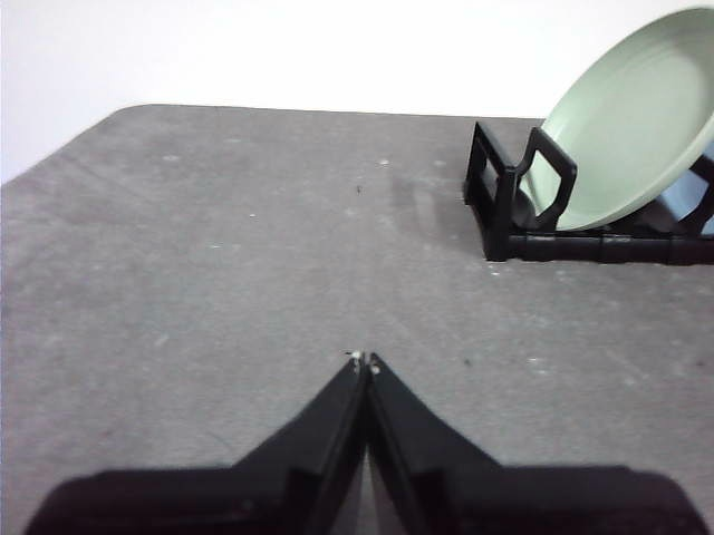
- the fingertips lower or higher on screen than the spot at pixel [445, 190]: lower
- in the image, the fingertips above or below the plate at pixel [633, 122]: below
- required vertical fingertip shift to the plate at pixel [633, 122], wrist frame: up by 36mm
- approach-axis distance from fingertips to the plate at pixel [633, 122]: 339mm
